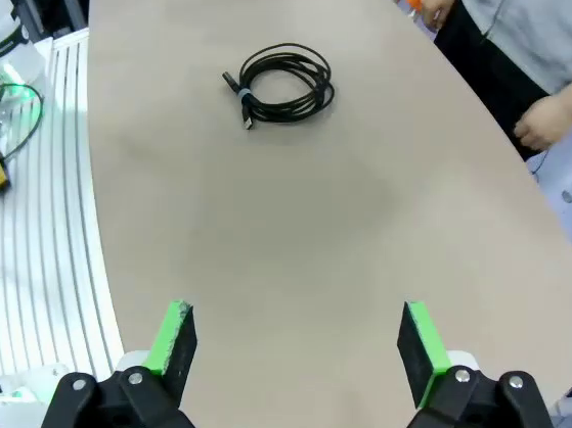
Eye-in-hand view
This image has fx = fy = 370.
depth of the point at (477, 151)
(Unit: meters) Depth: 0.488 m.
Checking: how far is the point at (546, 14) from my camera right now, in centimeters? Estimated at 46.0 cm.
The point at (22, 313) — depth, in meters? About 0.483 m from the camera.
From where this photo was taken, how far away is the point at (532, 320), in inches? I'd estimate 14.9 in.
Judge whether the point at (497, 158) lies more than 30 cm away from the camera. yep
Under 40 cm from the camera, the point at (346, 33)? nope
